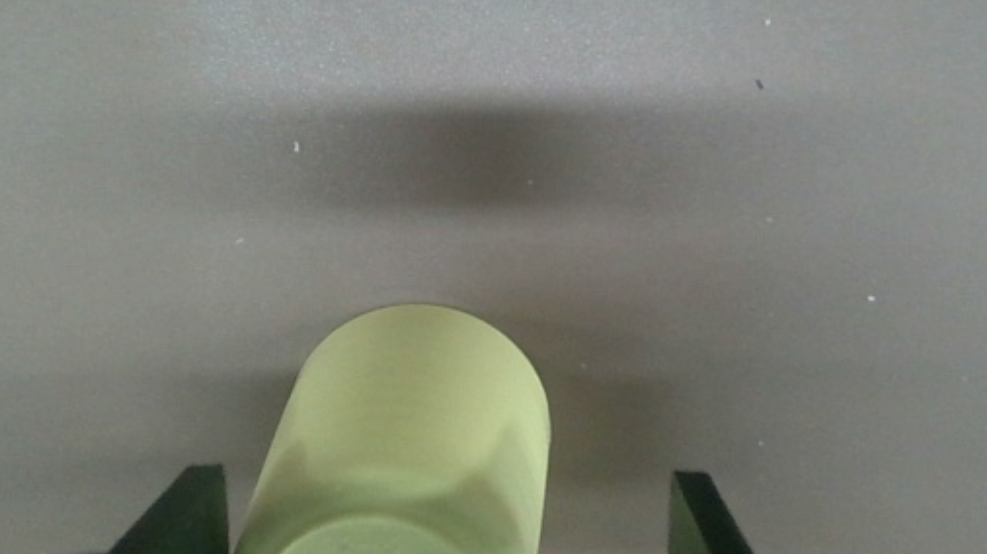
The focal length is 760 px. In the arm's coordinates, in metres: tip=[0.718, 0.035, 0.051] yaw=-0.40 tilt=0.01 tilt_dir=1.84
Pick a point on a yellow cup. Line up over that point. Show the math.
Yellow cup: at (394, 514)
Where the gripper would land: (456, 488)
Offset right in the image ≈ -0.008 m
Offset up in the image ≈ 0.014 m (as if seen from straight overhead; perspective puts the point's pixel below the landing spot)
Image right, in the arm's axes = (cos(yaw), sin(yaw)) = (cos(-0.40), sin(-0.40)) = (0.921, -0.389)
Image up, in the arm's axes = (-sin(yaw), cos(yaw)) = (0.389, 0.921)
Move = offset right × image right + offset up × image up = -0.008 × (0.921, -0.389) + 0.014 × (0.389, 0.921) = (-0.002, 0.016) m
Target = tip + move = (0.718, 0.035) + (-0.002, 0.016) = (0.716, 0.051) m
Distance to move = √((-0.002)² + 0.016²) = 0.016 m
Already lined up (within 0.02 m)? 0.016 < 0.02, so yes
